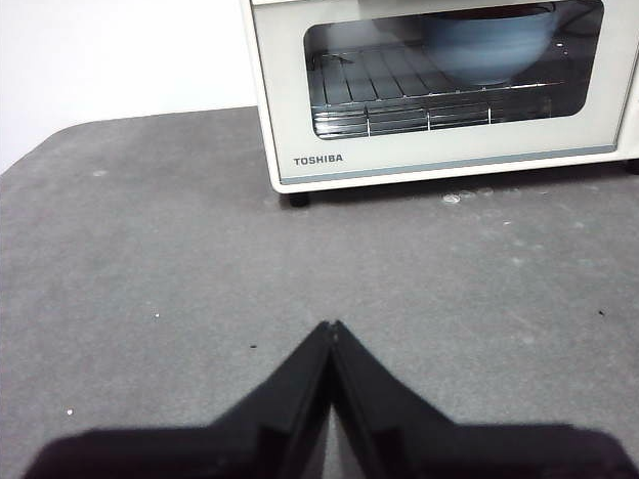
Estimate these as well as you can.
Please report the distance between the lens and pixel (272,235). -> 39.6 centimetres
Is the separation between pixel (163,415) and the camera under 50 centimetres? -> Yes
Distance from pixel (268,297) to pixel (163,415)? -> 10.4 centimetres
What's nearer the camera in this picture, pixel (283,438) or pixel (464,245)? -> Pixel (283,438)
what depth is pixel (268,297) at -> 32.7 centimetres
